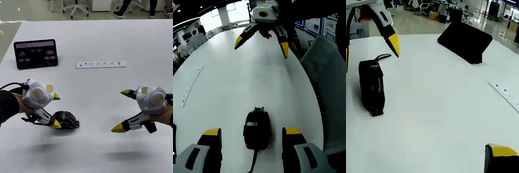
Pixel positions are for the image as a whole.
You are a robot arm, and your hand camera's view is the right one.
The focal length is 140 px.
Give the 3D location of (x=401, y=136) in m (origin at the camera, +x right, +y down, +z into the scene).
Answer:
(-0.053, 0.091, 0.235)

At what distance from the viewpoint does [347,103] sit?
259 mm

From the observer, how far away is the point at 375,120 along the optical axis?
245 mm

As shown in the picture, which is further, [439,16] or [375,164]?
[439,16]

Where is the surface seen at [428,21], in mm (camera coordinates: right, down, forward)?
(-55, -1987, 3955)

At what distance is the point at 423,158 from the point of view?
0.210 m

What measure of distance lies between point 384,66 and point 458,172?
13.51 inches

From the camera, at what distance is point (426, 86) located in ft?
1.193

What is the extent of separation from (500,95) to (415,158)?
1.082 feet

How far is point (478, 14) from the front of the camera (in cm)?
501.8

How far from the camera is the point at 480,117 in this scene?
0.316 meters

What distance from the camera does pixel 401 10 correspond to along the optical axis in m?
4.690

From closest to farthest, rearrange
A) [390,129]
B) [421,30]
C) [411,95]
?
[390,129], [411,95], [421,30]

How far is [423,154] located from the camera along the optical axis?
0.217 meters

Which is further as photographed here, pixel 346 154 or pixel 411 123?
pixel 411 123

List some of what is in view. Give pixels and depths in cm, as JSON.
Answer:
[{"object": "tape measure", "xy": [372, 85], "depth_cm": 23.7}]

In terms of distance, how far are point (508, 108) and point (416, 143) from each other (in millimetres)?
294

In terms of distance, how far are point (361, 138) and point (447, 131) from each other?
6.47 inches
